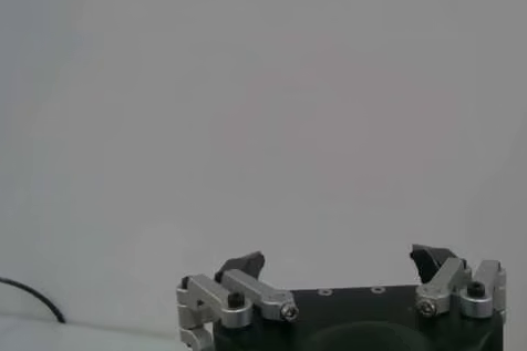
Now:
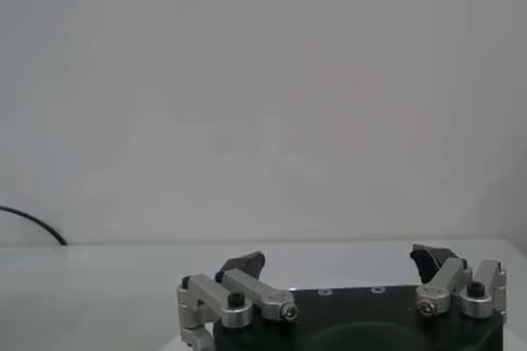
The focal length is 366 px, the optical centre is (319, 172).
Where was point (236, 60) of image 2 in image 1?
[262, 161]
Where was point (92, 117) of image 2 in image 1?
[105, 201]
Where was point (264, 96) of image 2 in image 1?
[289, 202]
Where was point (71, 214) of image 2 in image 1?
[74, 294]
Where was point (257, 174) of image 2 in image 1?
[273, 280]
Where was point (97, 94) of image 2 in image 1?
[114, 179]
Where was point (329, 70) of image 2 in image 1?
[363, 182]
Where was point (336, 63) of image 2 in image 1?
[371, 176]
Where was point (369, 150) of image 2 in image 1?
[399, 270]
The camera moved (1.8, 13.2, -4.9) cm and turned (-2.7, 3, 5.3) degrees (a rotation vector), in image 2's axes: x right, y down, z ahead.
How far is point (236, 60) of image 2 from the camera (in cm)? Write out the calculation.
Same point in image 1: (262, 161)
Lens distortion: small
Without the rotation = (262, 161) rotated by (2.7, -3, -5.3) degrees = (240, 150)
Parallax in y = 150 - 60 = 90 px
Pixels from centre = 150 - 172 = -22 px
Depth = (focal length · move down - pixels from centre · move ahead) / parallax = (366 · 13.2 - (-22) · (-4.9)) / 90 = (4831.2 - 107.8) / 90 = 4723.4 / 90 = 52.5 cm
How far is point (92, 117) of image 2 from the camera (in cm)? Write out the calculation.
Same point in image 1: (105, 201)
Lens distortion: small
Without the rotation = (105, 201) rotated by (2.7, -3, -5.3) degrees = (82, 205)
Parallax in y = 205 - 117 = 88 px
Pixels from centre = 205 - 172 = 33 px
Depth = (focal length · move down - pixels from centre · move ahead) / parallax = (366 · 13.2 - 33 · (-4.9)) / 88 = (4831.2 - (-161.7)) / 88 = 4992.9 / 88 = 56.7 cm
